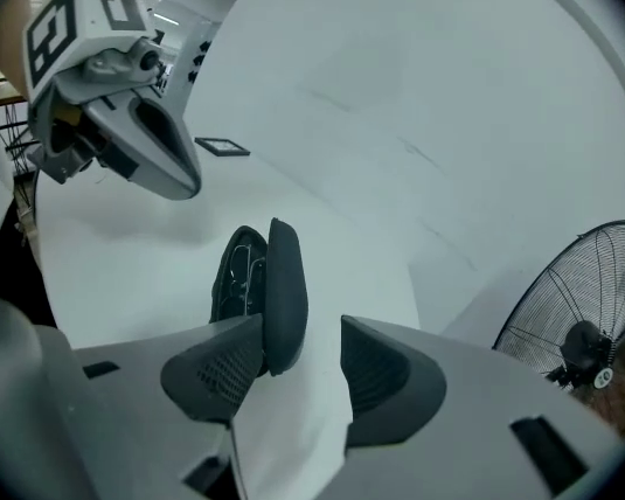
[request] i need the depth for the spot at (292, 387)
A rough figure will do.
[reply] 0.15 m
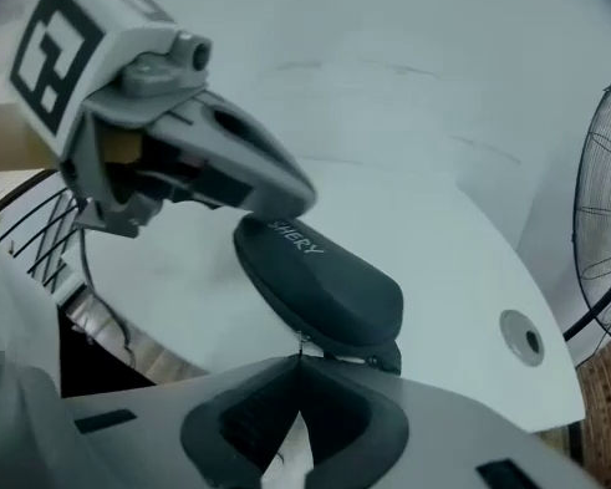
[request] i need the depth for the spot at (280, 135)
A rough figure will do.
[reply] 0.57 m
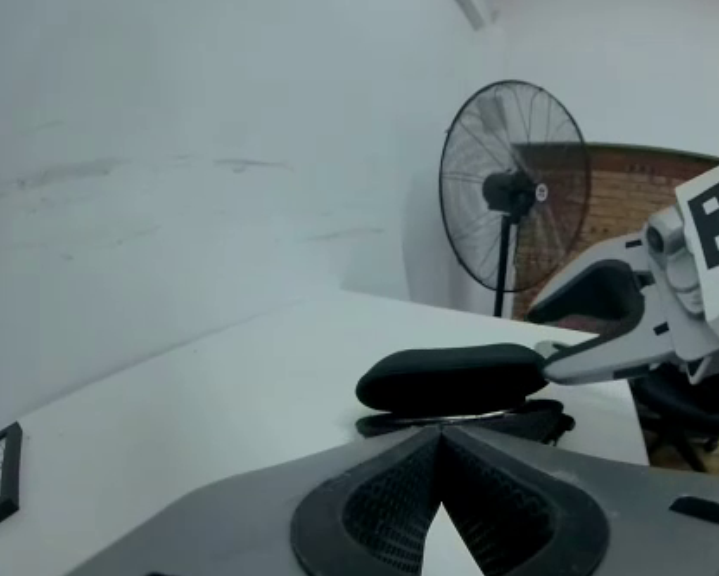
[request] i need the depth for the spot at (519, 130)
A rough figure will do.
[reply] 0.76 m
